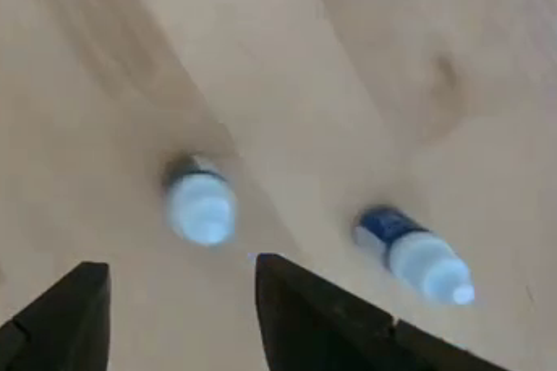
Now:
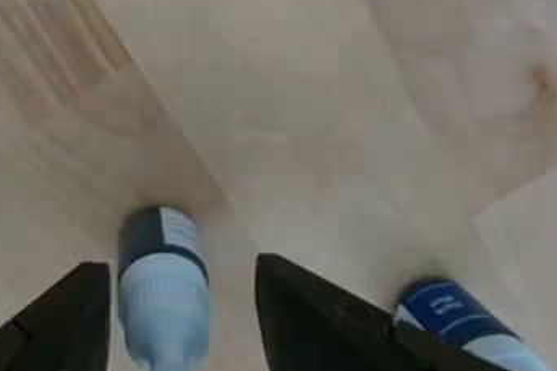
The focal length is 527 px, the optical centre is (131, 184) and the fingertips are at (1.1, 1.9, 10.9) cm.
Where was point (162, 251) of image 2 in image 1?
[198, 173]
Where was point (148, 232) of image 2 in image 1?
[186, 167]
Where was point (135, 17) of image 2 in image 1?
[180, 29]
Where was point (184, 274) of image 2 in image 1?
[213, 188]
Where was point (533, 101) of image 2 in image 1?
[443, 83]
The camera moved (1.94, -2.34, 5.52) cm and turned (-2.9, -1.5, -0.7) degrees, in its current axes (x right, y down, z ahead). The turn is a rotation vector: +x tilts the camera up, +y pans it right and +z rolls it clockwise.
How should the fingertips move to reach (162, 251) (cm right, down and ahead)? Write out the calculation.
Same point in image 1: (198, 173)
Lens distortion: small
Without the rotation = (198, 173) rotated by (2.9, 1.5, 0.7) degrees = (213, 147)
Shift in y = 147 − 251 = -104 px
Pixels from centre = 147 − 184 = -37 px
Depth = (focal length × move down − pixels from centre × move ahead) / shift = (527 × (-2.34) − (-37) × 5.52) / (-104) = (-1233.18 − (-204.24)) / (-104) = -1028.94 / (-104) = 9.9 cm
Right of the camera = (x − centre x) × depth / focal length = (162 − 131) × 9.9 / 527 = 0.6 cm
Down from the camera = (y − centre y) × depth / focal length = (251 − 184) × 9.9 / 527 = 1.3 cm
From the fingertips = (right, down, depth) − fingertips = (0.6, 1.3, 9.9) − (1.1, 1.9, 10.9) = (-0.5, -0.6, -1.0) cm
Is that point where the fingertips would close? yes
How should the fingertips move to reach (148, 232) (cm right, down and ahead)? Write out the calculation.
Same point in image 1: (186, 167)
Lens distortion: small
Without the rotation = (186, 167) rotated by (2.9, 1.5, 0.7) degrees = (201, 141)
Shift in y = 141 − 232 = -91 px
Pixels from centre = 141 − 184 = -43 px
Depth = (focal length × move down − pixels from centre × move ahead) / shift = (527 × (-2.34) − (-43) × 5.52) / (-91) = (-1233.18 − (-237.36)) / (-91) = -995.82 / (-91) = 10.9 cm
Right of the camera = (x − centre x) × depth / focal length = (148 − 131) × 10.9 / 527 = 0.4 cm
Down from the camera = (y − centre y) × depth / focal length = (232 − 184) × 10.9 / 527 = 1.0 cm
From the fingertips = (right, down, depth) − fingertips = (0.4, 1.0, 10.9) − (1.1, 1.9, 10.9) = (-0.7, -0.9, 0.0) cm
Is that point where the fingertips would close? yes
